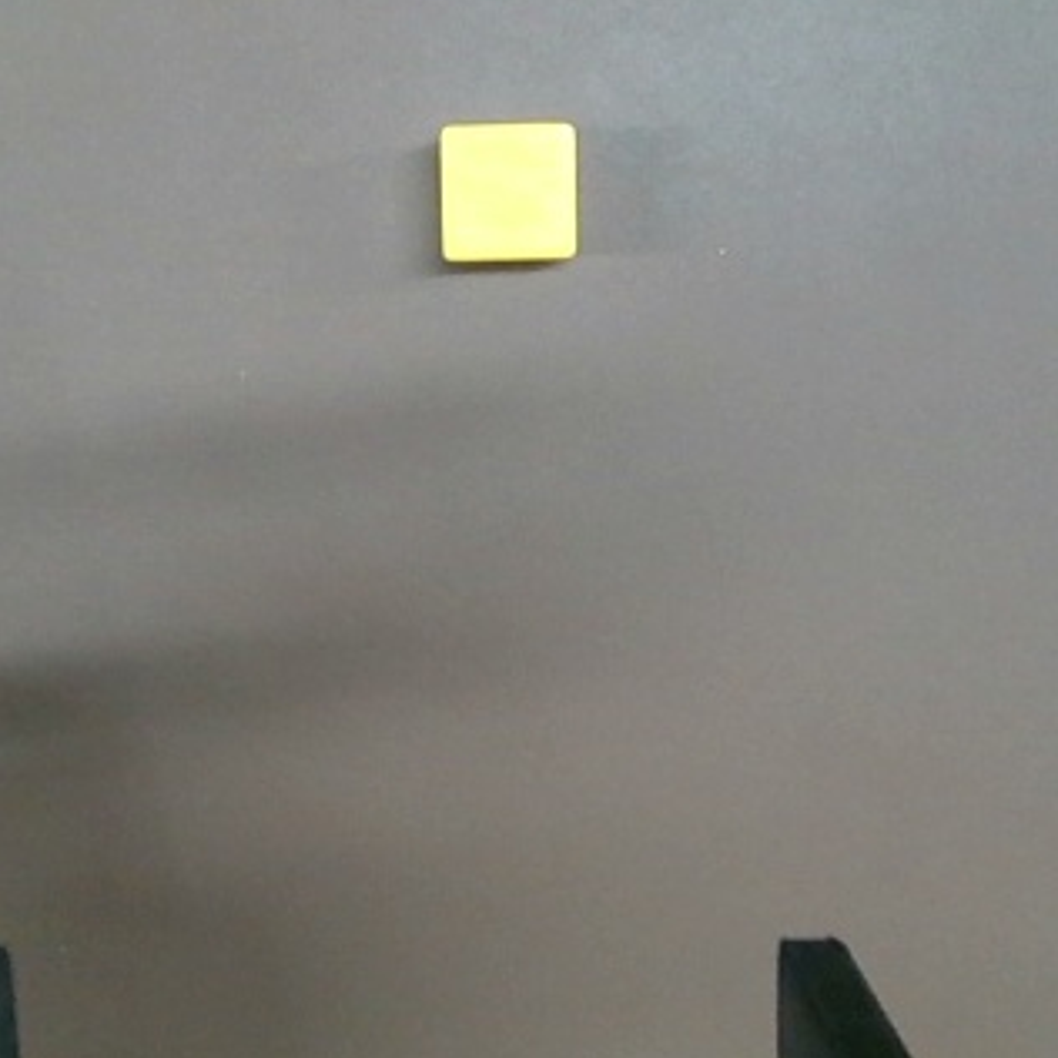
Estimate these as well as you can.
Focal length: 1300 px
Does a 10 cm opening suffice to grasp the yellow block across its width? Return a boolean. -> True
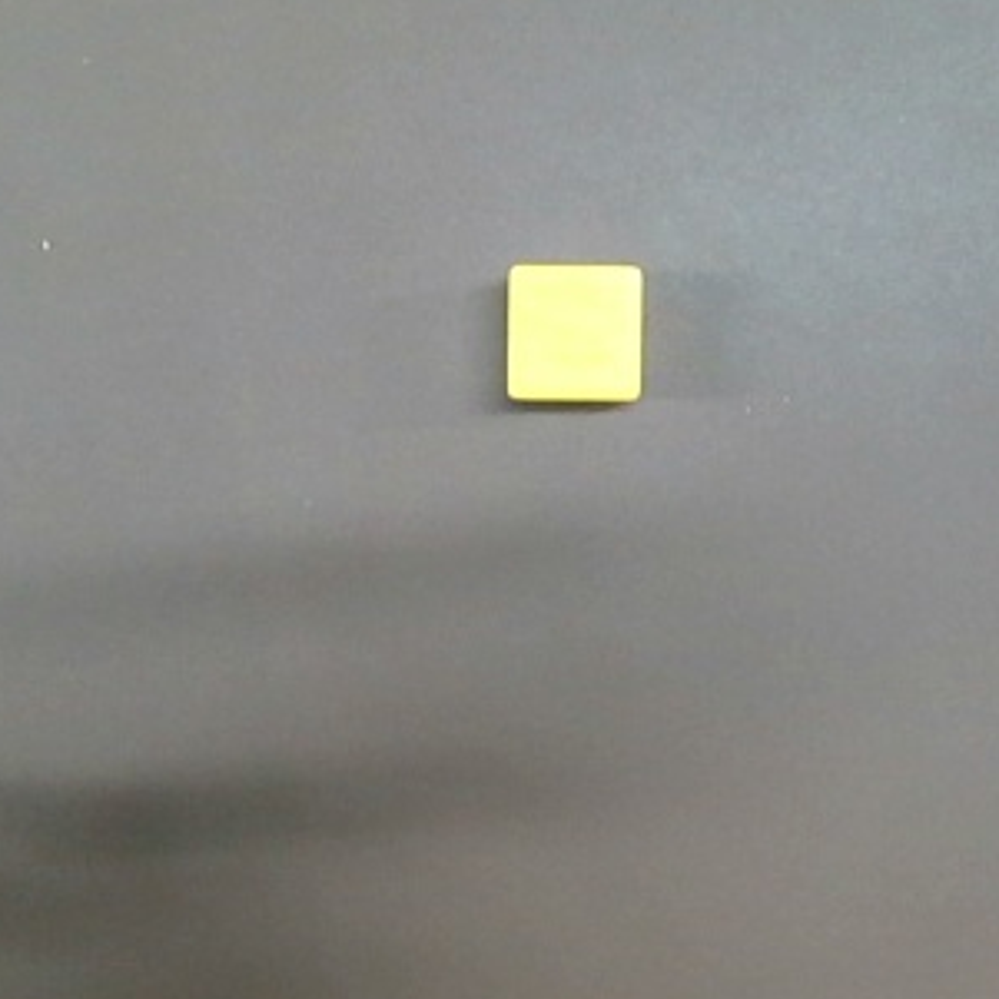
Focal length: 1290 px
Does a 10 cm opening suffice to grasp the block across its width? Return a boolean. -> True
